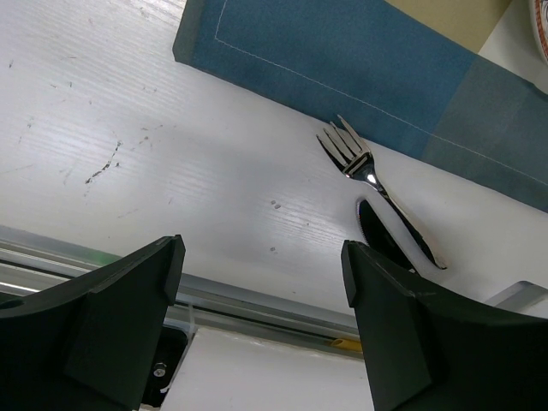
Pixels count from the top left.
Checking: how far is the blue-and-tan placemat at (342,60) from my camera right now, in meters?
0.218 meters
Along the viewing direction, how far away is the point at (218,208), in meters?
0.254 meters
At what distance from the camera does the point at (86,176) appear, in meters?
0.230 meters
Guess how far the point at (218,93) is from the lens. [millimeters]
218 millimeters
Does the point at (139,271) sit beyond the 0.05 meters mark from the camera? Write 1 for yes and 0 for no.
1
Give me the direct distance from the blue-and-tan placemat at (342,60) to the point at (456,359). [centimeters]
20.1 centimeters
